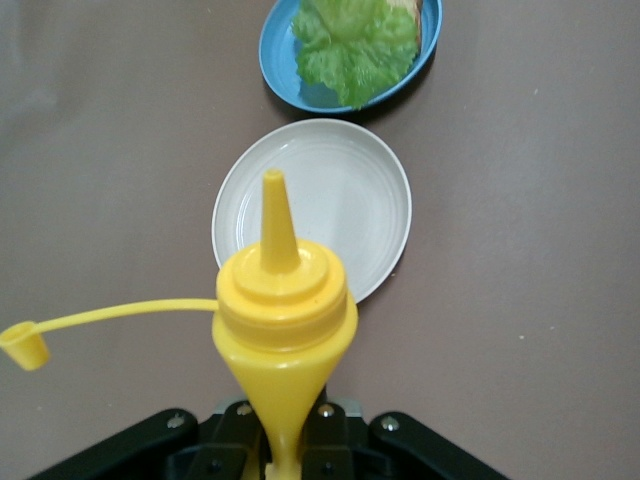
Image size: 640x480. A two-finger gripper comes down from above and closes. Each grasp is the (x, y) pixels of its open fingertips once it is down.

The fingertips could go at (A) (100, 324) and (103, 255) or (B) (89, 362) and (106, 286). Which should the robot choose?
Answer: B

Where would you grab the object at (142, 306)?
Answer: [[73, 345], [92, 293]]

